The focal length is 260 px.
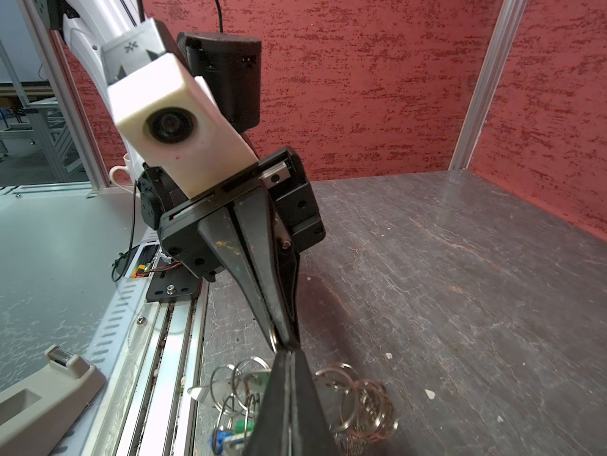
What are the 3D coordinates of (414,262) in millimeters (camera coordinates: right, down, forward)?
(180, 53, 438)

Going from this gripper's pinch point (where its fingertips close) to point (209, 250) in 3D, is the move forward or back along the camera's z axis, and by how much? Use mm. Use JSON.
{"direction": "forward", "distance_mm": 76}

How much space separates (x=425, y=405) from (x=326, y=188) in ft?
1.539

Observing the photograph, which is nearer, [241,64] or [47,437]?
[241,64]

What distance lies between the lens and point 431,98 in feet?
2.351

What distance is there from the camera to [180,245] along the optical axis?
15.4 cm

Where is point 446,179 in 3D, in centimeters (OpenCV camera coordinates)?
(38.3, -12.3, 71.9)

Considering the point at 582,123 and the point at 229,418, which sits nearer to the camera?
the point at 229,418

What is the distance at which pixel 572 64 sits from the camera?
549 millimetres

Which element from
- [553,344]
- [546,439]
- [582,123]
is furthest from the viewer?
[582,123]

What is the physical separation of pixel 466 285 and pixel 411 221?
169mm

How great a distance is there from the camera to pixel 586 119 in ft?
1.768

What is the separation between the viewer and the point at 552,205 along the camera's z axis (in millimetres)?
614

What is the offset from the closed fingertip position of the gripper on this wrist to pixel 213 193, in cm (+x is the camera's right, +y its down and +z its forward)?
(-5.1, -6.9, 6.8)

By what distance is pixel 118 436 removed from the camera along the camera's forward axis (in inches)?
8.82

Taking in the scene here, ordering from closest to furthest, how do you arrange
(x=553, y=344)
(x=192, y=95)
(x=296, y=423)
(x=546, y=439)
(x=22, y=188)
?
(x=296, y=423), (x=192, y=95), (x=546, y=439), (x=553, y=344), (x=22, y=188)

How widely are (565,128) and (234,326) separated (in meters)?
0.753

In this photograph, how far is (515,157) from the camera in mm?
680

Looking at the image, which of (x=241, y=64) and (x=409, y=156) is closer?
(x=241, y=64)

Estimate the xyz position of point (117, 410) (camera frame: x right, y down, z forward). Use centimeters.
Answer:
(-18.0, 16.5, 23.9)

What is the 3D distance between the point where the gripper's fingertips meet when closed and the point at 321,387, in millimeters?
200

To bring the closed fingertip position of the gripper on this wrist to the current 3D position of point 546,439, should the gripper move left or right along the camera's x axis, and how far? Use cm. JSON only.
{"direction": "right", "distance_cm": 22.4}

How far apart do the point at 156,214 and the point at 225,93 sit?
0.205 meters

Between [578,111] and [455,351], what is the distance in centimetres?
56.7

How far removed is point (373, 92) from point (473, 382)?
0.616m

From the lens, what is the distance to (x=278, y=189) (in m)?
0.174

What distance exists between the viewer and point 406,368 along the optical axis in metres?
0.294
